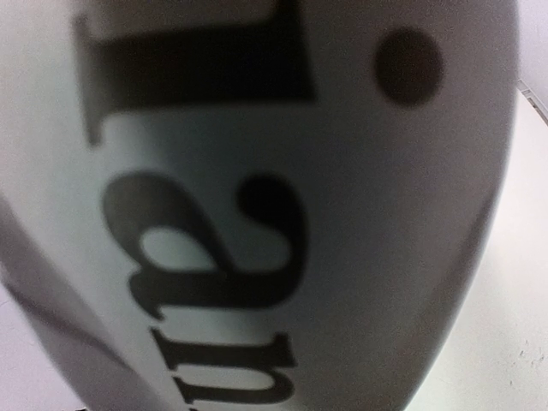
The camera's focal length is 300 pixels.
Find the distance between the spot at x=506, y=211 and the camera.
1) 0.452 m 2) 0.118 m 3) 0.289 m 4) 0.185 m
3) 0.289 m
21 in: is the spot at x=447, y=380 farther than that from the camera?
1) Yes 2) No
2) No
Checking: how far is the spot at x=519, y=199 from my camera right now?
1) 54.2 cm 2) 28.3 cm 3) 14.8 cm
2) 28.3 cm
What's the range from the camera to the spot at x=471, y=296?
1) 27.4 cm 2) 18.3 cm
1) 27.4 cm
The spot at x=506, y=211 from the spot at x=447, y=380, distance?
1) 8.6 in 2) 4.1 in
1) 8.6 in
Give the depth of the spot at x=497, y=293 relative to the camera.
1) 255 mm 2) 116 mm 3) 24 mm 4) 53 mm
1) 255 mm
